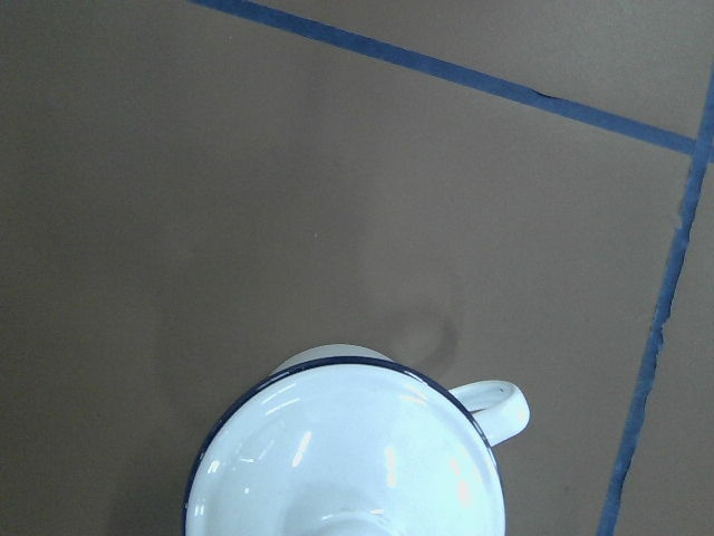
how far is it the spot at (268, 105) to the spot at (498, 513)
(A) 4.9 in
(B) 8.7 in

B

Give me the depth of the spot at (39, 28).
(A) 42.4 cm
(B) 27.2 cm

B

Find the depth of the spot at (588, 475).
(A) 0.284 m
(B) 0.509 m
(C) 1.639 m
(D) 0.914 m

A

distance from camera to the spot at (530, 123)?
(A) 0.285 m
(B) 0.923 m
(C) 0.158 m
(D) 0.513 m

A

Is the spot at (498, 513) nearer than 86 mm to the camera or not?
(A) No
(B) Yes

A

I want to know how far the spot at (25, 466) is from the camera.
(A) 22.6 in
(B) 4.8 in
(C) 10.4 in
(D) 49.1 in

C

